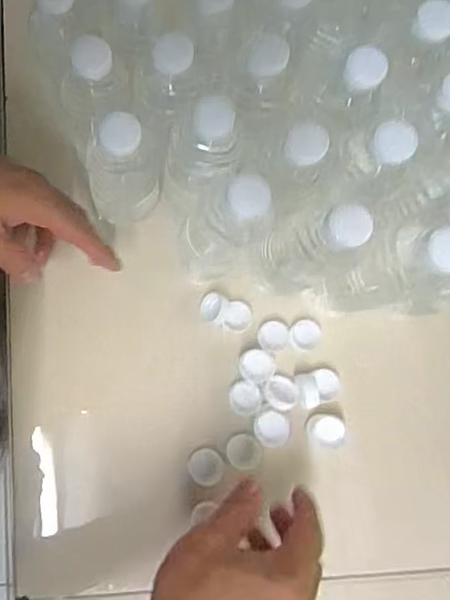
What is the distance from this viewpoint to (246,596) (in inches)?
13.21

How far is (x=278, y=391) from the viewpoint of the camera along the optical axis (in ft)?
1.613

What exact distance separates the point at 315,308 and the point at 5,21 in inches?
19.09

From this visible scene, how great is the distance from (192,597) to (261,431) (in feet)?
0.564

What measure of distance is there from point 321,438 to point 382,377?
0.084 meters

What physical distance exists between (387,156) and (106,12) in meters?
0.226

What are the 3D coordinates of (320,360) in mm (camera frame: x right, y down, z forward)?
(80, 49, 509)

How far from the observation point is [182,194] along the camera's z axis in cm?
44.3

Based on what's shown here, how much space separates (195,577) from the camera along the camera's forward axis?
0.335 m

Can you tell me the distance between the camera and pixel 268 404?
48.7cm

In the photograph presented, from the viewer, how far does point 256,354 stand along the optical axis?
0.485 meters

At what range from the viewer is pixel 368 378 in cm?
52.0

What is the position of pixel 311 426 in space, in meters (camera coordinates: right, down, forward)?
(0.067, 0.102, 0.486)

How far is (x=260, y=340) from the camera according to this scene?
49.6 centimetres

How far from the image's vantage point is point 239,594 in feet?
1.099

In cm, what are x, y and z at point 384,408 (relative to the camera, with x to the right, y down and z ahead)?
(13.4, 9.0, 52.0)
